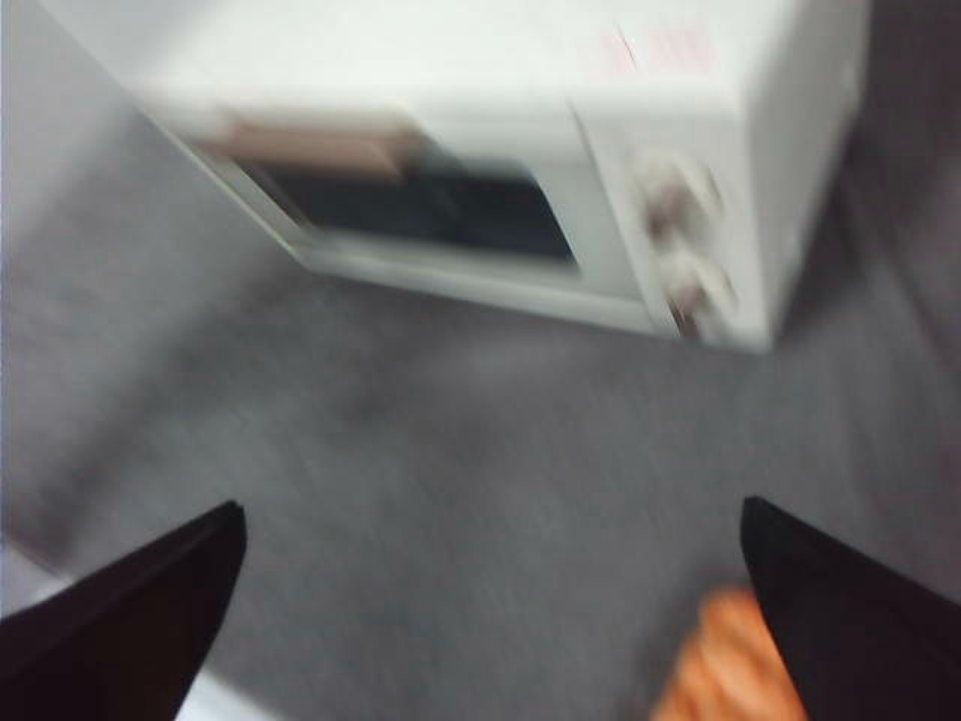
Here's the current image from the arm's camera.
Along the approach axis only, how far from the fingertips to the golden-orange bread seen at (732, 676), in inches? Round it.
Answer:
Roughly 5 in.
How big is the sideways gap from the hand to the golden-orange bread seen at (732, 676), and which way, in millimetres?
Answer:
102 mm right, approximately.
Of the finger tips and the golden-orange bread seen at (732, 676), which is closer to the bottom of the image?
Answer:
The golden-orange bread seen at (732, 676) is closer to the bottom edge than the finger tips.
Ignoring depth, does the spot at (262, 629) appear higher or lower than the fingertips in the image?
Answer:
In the image, the spot at (262, 629) appears lower than the fingertips.
